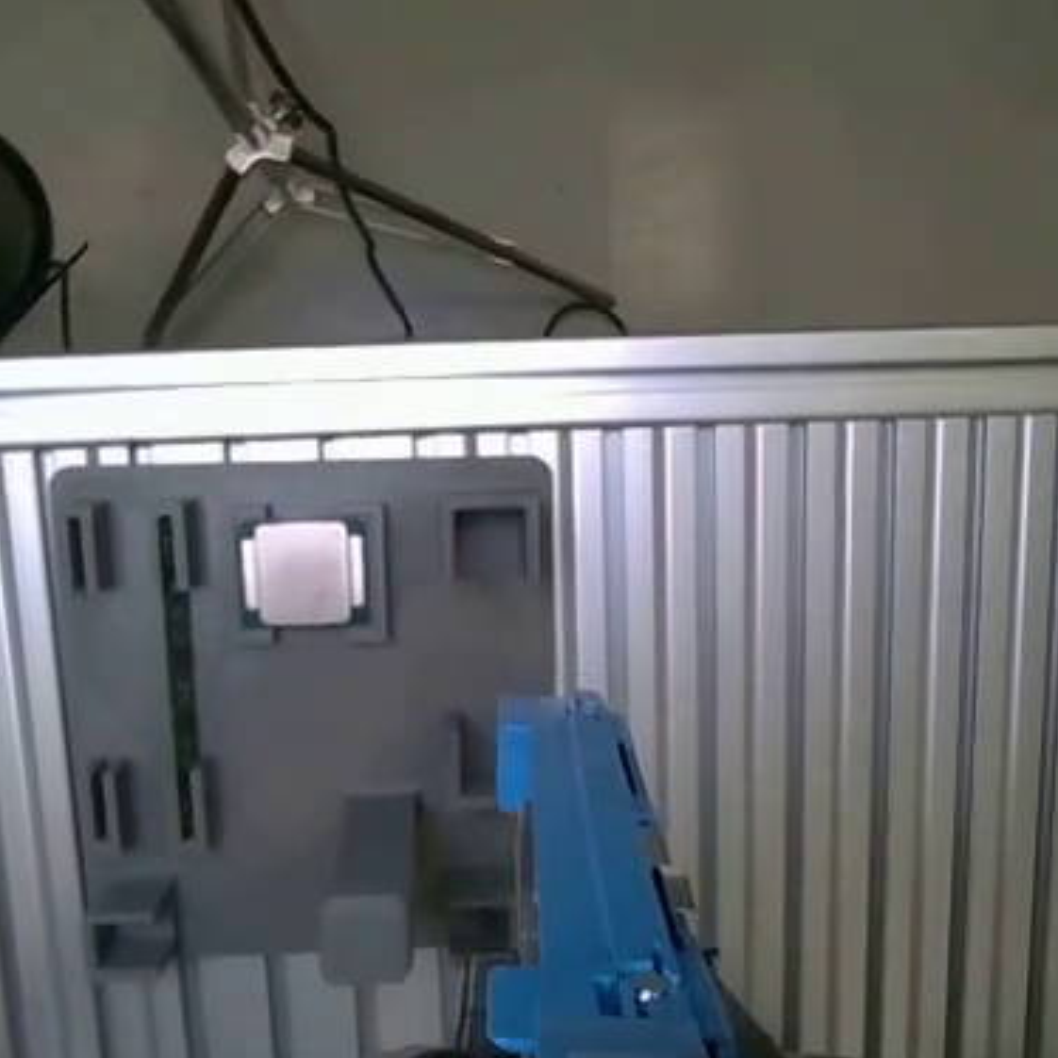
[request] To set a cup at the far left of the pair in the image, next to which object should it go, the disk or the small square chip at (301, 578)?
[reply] the small square chip
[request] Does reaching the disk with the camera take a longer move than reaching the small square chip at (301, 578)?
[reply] no
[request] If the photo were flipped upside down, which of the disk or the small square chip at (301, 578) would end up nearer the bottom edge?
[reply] the small square chip
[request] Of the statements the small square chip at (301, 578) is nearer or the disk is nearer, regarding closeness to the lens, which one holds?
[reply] the disk is nearer
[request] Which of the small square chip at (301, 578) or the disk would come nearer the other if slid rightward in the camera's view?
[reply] the small square chip
